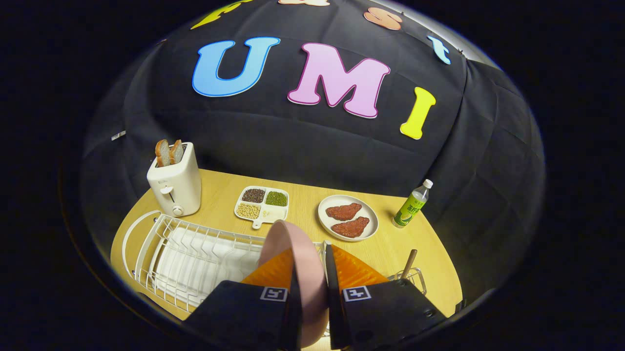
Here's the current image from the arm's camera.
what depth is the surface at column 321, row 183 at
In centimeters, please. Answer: 70.1 cm
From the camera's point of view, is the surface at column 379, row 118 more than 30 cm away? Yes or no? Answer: Yes
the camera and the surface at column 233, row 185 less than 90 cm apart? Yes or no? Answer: Yes
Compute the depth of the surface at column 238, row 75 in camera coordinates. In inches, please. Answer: 14.9 in
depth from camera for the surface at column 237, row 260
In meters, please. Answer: 0.287 m
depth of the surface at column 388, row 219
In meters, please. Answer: 0.515 m
